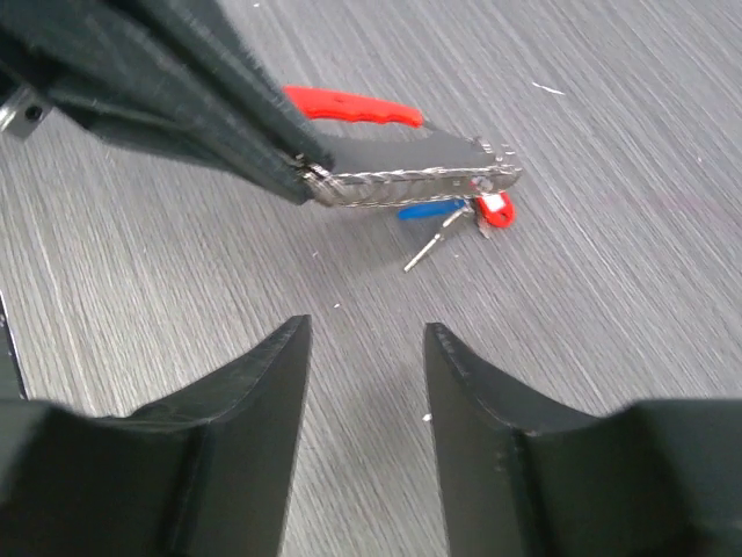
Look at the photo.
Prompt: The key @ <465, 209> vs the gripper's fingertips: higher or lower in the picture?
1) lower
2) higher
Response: 2

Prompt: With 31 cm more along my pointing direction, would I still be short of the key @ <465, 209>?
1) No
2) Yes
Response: 1

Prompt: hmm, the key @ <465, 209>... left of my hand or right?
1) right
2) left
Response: 1

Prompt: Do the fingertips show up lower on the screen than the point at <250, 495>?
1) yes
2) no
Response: 2

